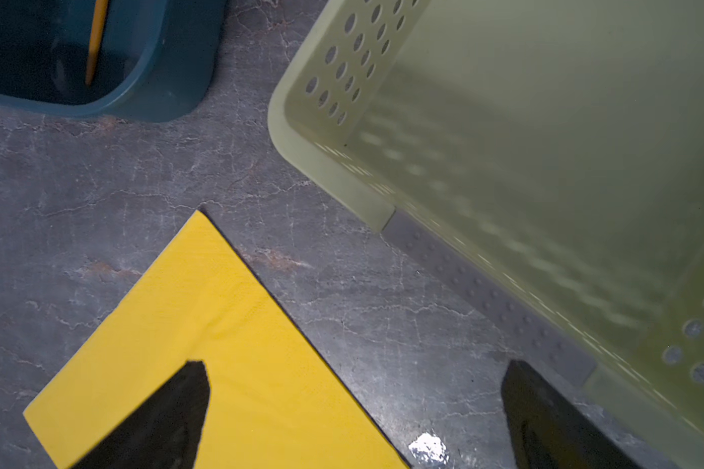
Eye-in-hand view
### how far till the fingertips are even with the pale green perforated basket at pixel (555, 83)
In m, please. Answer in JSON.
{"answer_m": 0.13}

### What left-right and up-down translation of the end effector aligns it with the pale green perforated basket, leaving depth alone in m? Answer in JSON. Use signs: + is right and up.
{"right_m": 0.12, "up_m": 0.05}

